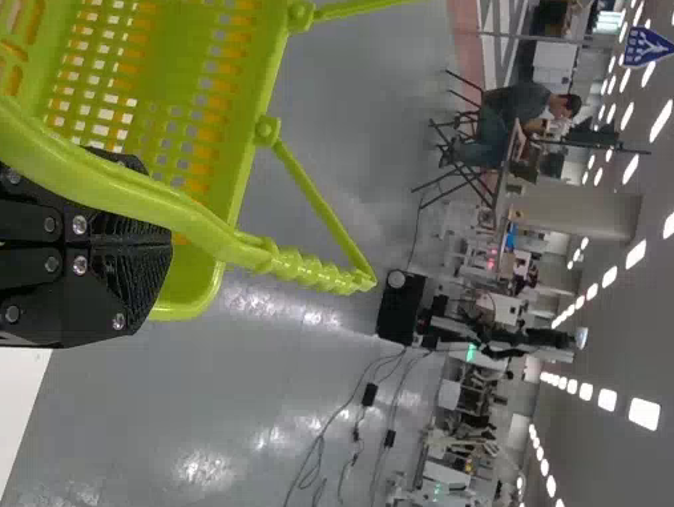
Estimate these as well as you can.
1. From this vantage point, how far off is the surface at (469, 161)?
Around 4.63 m.
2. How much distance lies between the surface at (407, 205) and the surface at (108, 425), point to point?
Looks like 3.29 m.
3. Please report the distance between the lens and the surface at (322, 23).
Close to 2.48 m.
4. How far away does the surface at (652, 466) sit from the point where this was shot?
Maybe 5.14 m.
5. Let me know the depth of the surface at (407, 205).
The surface at (407, 205) sits about 4.51 m away.
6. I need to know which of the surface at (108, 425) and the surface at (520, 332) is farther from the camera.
The surface at (520, 332) is deeper.
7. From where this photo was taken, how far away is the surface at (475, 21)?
Its depth is about 5.42 m.
